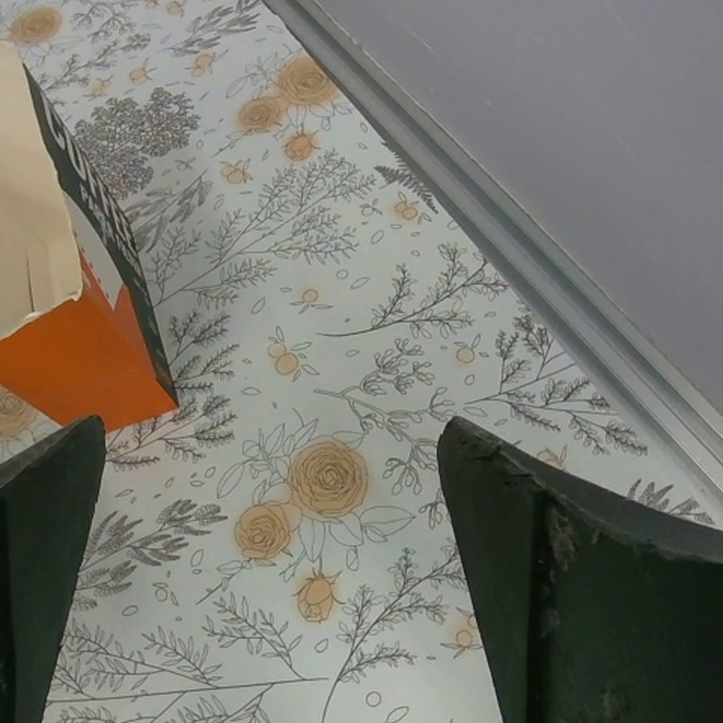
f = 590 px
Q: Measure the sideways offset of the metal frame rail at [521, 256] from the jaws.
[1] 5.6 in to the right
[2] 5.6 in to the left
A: 1
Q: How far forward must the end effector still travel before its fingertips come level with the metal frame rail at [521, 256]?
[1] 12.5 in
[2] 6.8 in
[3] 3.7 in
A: 2
